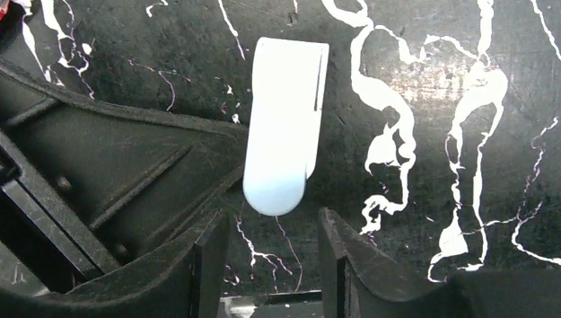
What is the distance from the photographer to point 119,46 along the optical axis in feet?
0.58

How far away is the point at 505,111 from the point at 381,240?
0.08 m

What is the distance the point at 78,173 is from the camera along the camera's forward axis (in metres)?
0.13

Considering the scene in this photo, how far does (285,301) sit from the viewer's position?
22.1 cm

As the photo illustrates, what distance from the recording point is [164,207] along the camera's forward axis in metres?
0.15

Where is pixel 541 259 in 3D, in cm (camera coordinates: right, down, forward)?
(13.3, 5.1, 19.1)

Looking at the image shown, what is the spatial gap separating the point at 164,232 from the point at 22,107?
62mm

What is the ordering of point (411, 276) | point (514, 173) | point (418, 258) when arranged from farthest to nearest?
point (418, 258)
point (514, 173)
point (411, 276)

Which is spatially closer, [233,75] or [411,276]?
[411,276]

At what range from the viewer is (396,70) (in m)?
0.17

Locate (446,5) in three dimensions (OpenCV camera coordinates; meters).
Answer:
(0.066, -0.061, 0.154)

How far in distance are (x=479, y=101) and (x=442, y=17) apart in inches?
1.55

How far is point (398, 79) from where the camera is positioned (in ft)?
0.55

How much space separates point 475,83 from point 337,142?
64 mm

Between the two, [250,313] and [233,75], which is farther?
[250,313]

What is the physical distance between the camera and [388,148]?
179mm

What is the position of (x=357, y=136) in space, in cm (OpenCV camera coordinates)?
(3.6, -1.0, 17.8)

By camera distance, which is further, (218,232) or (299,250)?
(299,250)

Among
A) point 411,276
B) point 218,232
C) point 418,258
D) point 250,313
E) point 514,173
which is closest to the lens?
point 411,276

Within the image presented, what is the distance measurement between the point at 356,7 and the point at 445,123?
0.06 meters

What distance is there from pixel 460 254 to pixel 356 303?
0.518 ft

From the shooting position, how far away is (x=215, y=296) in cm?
11.9

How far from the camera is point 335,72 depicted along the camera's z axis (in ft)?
0.55
